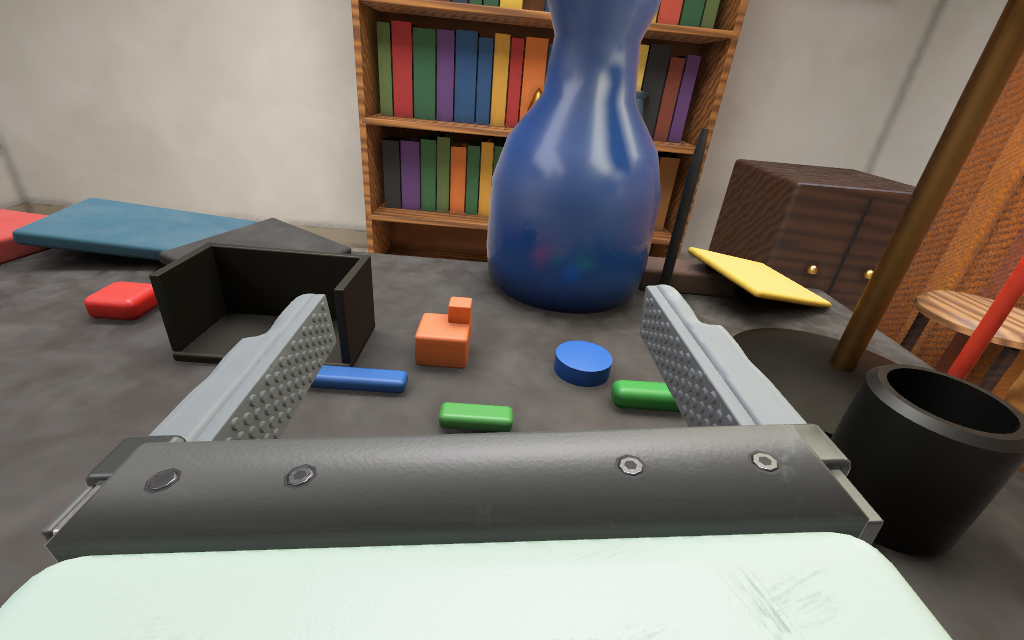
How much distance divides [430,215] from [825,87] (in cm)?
211.2

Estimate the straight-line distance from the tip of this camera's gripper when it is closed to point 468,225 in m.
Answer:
2.116

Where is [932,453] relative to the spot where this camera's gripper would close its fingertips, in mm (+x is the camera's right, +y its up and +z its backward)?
(256, -81, -105)

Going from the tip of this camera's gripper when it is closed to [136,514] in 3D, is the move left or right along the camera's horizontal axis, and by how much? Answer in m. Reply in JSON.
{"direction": "left", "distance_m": 0.044}

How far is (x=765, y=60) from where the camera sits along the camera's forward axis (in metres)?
2.268

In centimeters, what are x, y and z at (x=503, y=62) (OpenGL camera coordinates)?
(-3.8, 113.7, -201.4)

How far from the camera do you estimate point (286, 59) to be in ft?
7.450

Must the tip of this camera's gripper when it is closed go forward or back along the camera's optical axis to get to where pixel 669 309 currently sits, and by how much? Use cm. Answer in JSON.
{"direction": "back", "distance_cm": 2.1}

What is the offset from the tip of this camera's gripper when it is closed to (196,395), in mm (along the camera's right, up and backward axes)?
(-66, -20, 56)

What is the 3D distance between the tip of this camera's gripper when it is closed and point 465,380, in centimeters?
27.4

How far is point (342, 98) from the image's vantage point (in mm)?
2353

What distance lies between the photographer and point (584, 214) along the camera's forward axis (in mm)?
498

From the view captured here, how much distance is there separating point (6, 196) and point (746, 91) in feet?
13.181

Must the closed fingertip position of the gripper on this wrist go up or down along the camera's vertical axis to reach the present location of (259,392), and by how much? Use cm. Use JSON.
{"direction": "down", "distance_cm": 2.0}

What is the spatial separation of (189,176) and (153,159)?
0.624ft

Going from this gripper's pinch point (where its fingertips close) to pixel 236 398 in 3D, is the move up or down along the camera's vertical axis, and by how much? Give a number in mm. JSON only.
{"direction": "down", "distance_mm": 21}

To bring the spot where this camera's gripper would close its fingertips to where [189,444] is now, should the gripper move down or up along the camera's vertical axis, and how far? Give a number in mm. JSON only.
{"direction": "down", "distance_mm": 23}

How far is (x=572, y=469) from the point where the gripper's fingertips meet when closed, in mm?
99

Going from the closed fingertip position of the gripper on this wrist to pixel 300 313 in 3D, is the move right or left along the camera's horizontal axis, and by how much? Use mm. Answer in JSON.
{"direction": "left", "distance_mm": 58}

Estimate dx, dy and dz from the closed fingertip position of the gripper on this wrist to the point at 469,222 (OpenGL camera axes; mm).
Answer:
(-198, 473, -2056)
